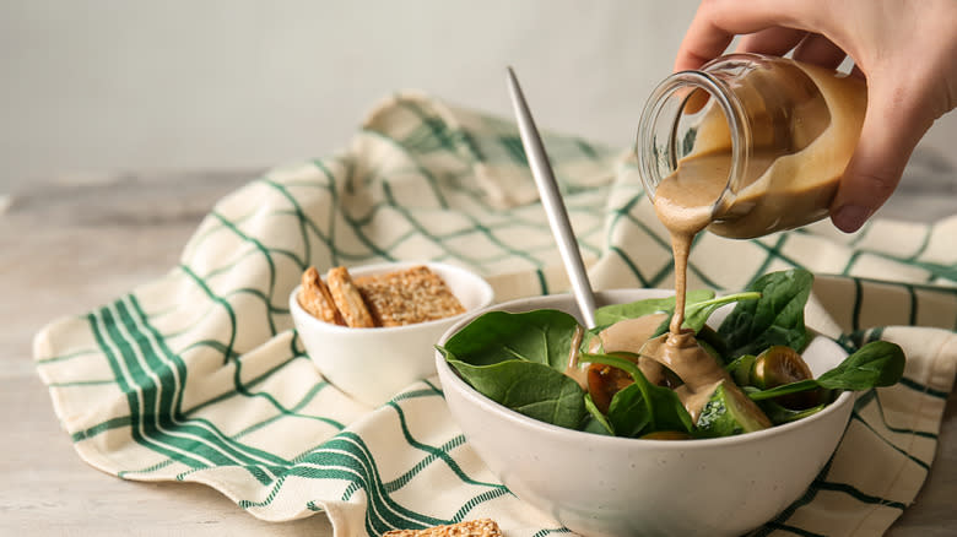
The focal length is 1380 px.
Given the silver spoon seen at (552, 205) and the glass jar seen at (753, 140), return the one closer to the camera.
the glass jar
Given the spot at pixel (349, 408) and the spot at pixel (120, 324), return the one closer to the camera.
the spot at pixel (349, 408)
Estimate how far the small white bowl seen at (385, 346) lies from the silver spoon seen at (552, 205) in the physical scene.
approximately 107 mm
What's the range from the camera to the small white bowl seen at (385, 346)?
approximately 672 mm
depth of the spot at pixel (91, 440)
approximately 662 mm
Checking: how far is the spot at pixel (31, 374) from my camera right now?
approximately 749 mm
